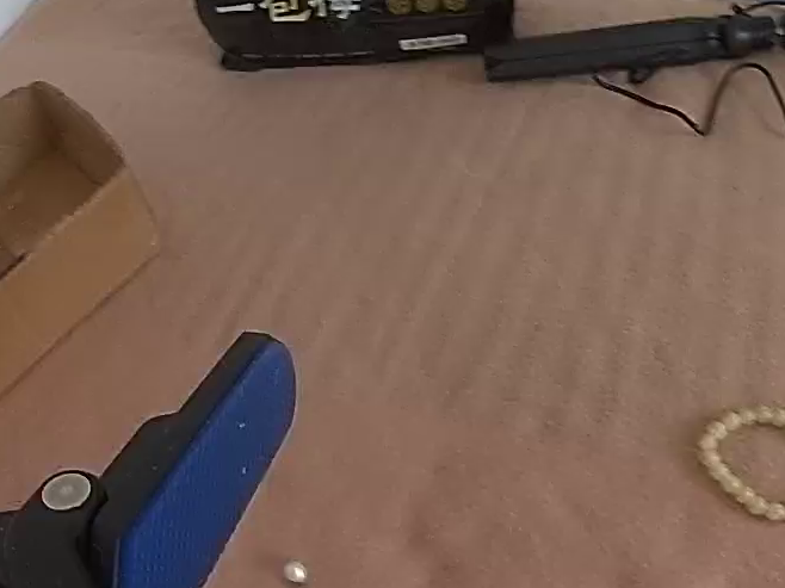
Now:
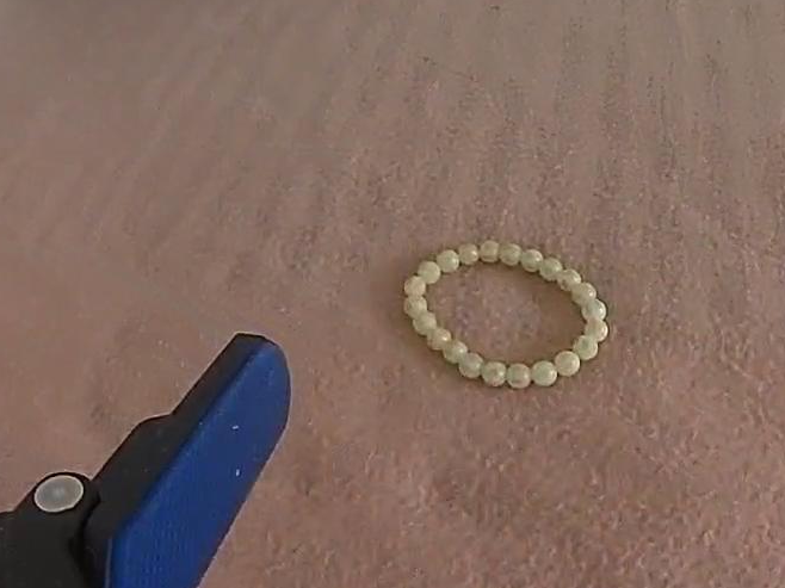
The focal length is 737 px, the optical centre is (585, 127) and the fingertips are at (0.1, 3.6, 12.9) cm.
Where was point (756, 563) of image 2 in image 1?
out of view
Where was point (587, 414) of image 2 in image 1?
out of view
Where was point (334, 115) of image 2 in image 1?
[610, 281]
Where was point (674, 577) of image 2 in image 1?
out of view
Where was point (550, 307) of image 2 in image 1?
out of view
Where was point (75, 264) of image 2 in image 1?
[373, 399]
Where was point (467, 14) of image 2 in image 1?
[709, 191]
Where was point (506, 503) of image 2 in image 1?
out of view
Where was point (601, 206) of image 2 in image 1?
out of view
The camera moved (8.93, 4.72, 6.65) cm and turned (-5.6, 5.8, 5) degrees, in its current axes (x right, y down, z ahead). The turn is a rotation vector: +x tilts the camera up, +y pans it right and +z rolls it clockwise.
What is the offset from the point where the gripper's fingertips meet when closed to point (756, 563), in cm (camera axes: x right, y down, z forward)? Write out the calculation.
Match in image 1: out of view, so can't triangulate
Estimated depth ≈ 17.7 cm
Right of the camera ≈ 4.8 cm
Down from the camera ≈ 12.3 cm
Offset = (right, down, depth) - fingertips = (4.8, 12.3, 17.7) - (0.1, 3.6, 12.9) = (4.7, 8.7, 4.8) cm
If I closed now, would that point be between the fingertips? no
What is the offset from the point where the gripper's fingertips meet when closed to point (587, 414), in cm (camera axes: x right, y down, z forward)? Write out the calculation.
Match in image 1: out of view, so can't triangulate
Estimated depth ≈ 21.2 cm
Right of the camera ≈ 0.1 cm
Down from the camera ≈ 8.7 cm
Offset = (right, down, depth) - fingertips = (0.1, 8.7, 21.2) - (0.1, 3.6, 12.9) = (0.0, 5.1, 8.3) cm
If I closed now, would that point be between the fingertips? no
